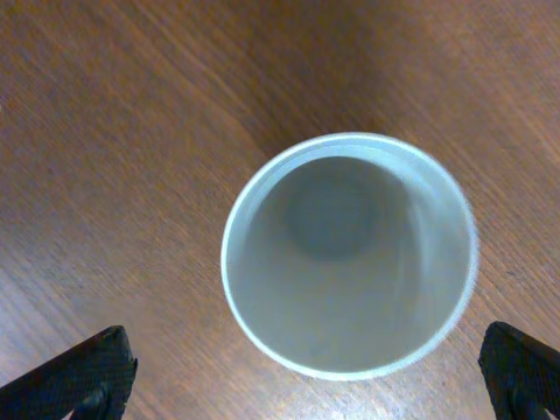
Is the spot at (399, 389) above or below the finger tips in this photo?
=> below
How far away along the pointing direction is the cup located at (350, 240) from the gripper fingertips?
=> ~10.2 centimetres
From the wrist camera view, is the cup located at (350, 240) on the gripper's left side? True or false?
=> false
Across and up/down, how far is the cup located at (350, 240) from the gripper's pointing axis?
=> right: 2.1 centimetres, down: 3.0 centimetres
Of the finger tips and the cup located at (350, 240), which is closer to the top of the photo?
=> the cup located at (350, 240)
